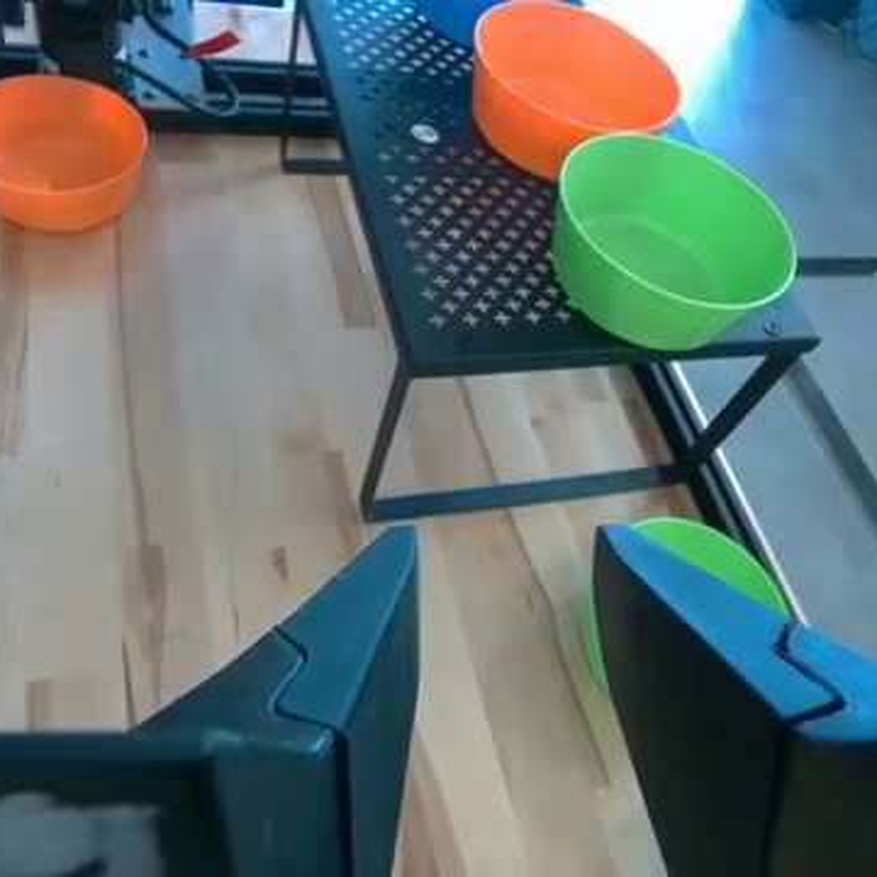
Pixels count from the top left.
If you covered the left half of this photo with your hand, would most of the orange bowl at (x=576, y=84) still be visible?
A: no
B: yes
B
Suppose someone pokes the green bowl at (x=673, y=244) so it slides left in the picture; does it go toward the centre or away from the centre of the frame?
A: away from the centre
B: toward the centre
B
